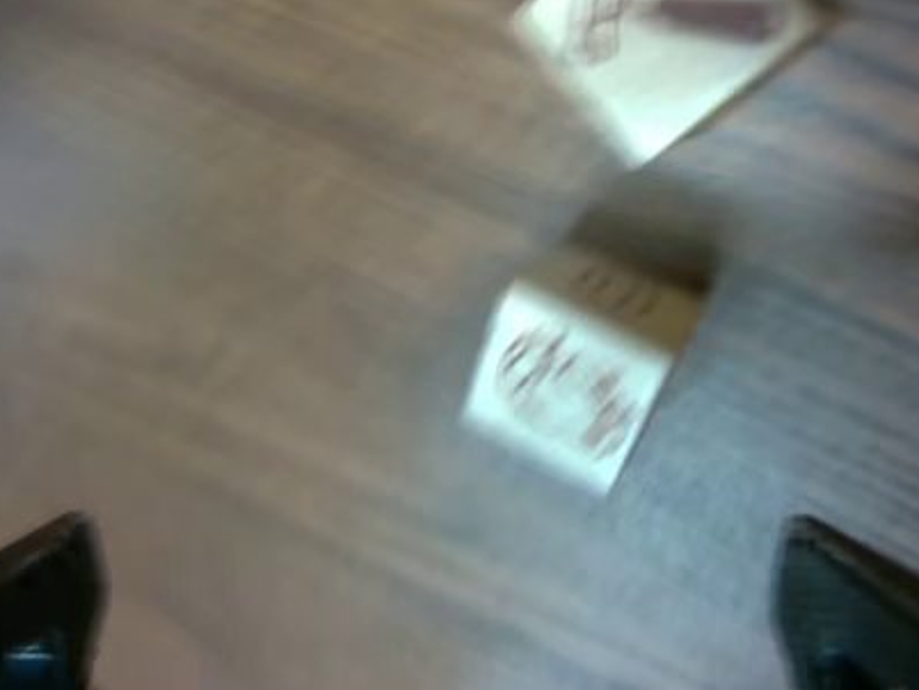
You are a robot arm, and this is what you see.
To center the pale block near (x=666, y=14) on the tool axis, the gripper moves 3.2 centimetres right and 6.2 centimetres up.
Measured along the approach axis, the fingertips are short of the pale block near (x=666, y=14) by 3.6 centimetres.
